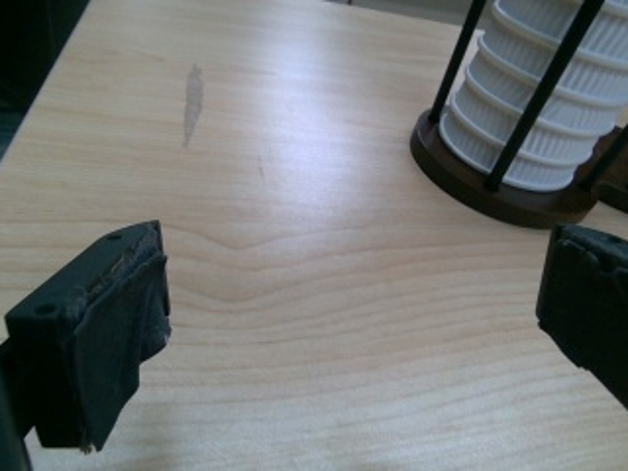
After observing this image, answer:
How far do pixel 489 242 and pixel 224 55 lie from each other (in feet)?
0.692

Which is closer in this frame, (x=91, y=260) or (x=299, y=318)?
(x=91, y=260)

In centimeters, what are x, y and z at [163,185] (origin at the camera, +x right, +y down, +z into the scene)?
(-6.4, -2.1, 18.1)

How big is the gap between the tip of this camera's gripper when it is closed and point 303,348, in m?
0.040

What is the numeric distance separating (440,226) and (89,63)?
21.7cm

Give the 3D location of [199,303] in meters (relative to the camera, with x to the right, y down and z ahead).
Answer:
(-0.038, 0.023, 0.142)

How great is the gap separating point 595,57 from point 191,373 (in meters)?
0.196

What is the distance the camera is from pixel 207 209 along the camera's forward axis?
177mm

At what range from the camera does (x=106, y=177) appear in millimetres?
178

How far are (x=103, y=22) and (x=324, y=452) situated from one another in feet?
1.012

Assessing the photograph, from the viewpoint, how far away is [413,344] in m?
0.149

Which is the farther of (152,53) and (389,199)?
(152,53)

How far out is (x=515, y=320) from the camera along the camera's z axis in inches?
6.60

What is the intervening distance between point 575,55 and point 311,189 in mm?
125

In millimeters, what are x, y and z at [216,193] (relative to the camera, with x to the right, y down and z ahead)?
(-42, -18, 185)

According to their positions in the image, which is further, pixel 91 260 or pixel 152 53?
pixel 152 53

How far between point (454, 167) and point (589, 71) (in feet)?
0.229

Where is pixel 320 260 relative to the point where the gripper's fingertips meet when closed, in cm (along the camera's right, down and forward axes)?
(-0.6, 0.2, 5.6)

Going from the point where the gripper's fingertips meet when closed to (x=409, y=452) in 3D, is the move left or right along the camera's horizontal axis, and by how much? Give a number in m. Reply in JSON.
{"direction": "right", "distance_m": 0.019}

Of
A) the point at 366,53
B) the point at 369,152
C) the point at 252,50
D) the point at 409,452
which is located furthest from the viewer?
the point at 366,53

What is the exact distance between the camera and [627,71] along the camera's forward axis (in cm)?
17.9

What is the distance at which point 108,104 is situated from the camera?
218 mm

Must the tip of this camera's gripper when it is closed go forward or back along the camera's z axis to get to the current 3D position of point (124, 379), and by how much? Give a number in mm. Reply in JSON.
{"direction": "back", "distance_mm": 39}

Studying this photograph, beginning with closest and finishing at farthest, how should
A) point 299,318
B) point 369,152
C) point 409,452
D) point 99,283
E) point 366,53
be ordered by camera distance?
point 99,283, point 409,452, point 299,318, point 369,152, point 366,53

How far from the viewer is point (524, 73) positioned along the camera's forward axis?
19.1 centimetres

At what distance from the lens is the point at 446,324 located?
159mm

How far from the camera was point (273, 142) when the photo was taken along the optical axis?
0.736ft
